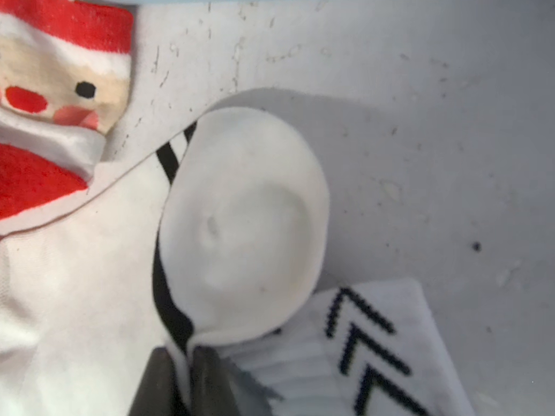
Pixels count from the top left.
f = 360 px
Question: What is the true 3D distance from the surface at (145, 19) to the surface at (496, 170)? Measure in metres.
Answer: Approximately 0.116 m.

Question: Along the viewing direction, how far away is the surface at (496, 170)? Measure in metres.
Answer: Approximately 0.113 m.

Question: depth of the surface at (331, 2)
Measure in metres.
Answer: Approximately 0.110 m.

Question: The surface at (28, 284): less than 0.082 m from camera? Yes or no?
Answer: No.

